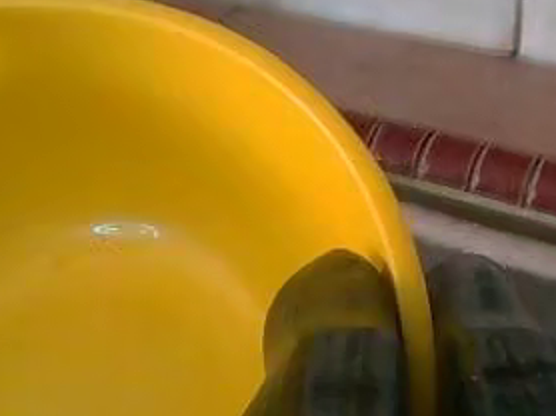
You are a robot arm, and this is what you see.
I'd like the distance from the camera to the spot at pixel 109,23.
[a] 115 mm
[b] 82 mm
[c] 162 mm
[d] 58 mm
a

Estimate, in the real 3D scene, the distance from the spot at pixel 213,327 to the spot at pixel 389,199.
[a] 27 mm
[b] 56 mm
b

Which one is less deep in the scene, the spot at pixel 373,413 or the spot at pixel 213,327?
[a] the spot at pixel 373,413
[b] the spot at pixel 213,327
a

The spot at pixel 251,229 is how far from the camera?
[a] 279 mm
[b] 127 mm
b

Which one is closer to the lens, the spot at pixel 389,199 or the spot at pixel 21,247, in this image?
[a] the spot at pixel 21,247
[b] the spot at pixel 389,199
b

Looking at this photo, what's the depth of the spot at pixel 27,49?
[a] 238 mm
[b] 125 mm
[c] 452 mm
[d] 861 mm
b

